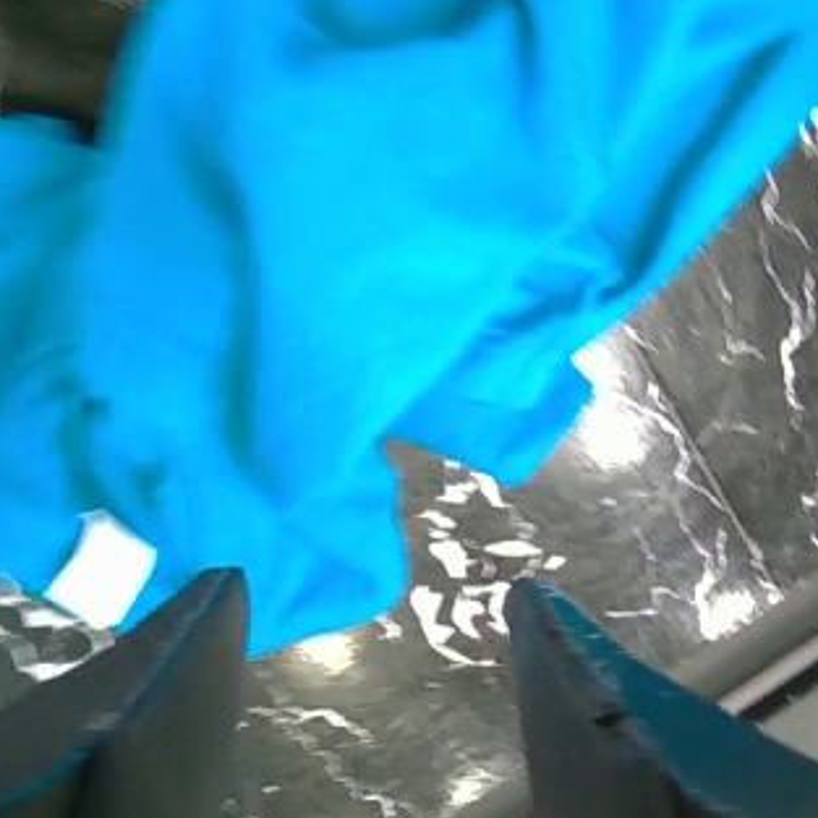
Say the white tag at pixel (105,573) is blown leftward. Does it drift toward the middle or the edge of the image? The edge
If you stood behind the camera looking the way it points, which hand would be on the side of the white tag at pixel (105,573): right or left? Left
